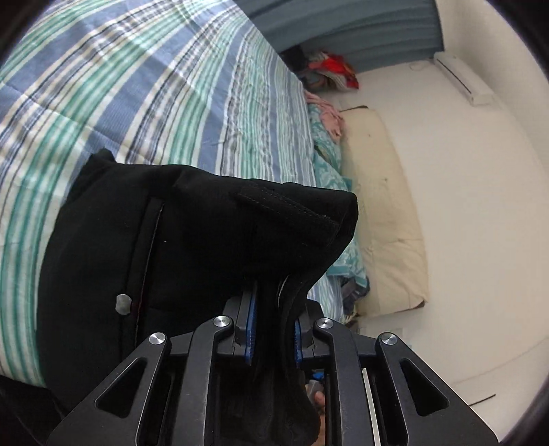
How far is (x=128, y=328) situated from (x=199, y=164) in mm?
328

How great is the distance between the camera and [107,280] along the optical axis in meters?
0.122

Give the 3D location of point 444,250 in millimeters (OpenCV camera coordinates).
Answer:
(1138, 151, 1047)

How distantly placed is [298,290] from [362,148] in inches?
61.42

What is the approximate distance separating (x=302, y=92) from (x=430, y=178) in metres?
1.161

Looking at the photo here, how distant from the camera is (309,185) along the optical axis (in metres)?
1.001

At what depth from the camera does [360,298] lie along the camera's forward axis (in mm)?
1128

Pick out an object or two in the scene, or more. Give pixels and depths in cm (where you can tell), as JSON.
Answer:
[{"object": "striped bed cover", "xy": [137, 86], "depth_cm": 25.3}, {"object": "black pants", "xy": [172, 240]}, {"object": "cream pillow", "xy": [381, 206], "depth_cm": 120.3}]

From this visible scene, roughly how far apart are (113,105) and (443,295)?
1.673 metres

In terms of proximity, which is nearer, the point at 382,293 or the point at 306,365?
the point at 306,365

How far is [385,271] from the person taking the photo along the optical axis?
109.5 centimetres

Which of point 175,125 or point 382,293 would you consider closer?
point 175,125

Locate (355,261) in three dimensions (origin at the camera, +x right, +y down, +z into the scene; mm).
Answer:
(401, 164, 953)

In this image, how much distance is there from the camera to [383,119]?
154.5 cm

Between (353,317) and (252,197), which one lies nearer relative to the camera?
(252,197)

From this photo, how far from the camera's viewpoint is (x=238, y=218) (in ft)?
0.357

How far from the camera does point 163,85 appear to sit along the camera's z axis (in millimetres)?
306

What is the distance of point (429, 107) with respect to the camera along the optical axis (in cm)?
131.2
